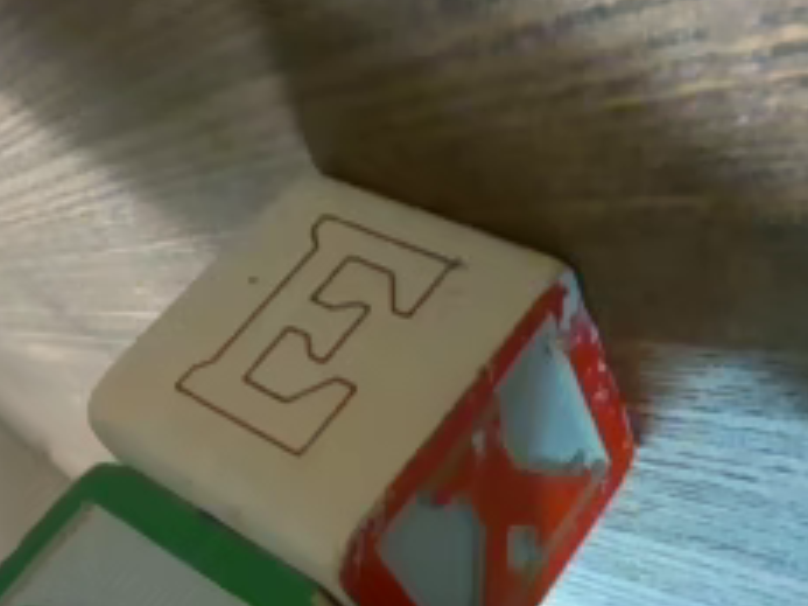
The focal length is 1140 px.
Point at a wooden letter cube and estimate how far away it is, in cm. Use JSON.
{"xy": [362, 394], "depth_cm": 8.3}
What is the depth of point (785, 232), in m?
0.070
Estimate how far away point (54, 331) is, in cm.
27.2
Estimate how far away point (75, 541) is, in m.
0.086
